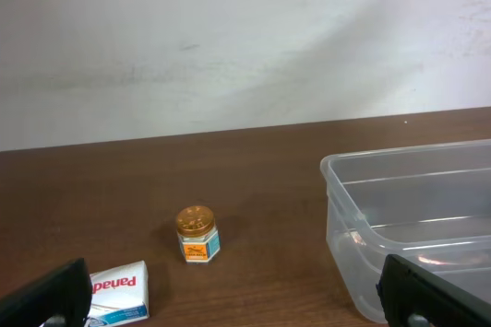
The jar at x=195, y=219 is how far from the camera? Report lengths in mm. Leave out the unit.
299

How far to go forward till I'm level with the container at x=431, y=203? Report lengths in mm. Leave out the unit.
204

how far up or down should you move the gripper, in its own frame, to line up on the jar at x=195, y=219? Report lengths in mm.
down: 107

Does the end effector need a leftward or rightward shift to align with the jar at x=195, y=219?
left

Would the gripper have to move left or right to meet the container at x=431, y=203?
right

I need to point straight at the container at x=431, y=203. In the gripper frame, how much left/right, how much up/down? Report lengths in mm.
right: 212 / down: 107

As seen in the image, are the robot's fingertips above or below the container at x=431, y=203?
below

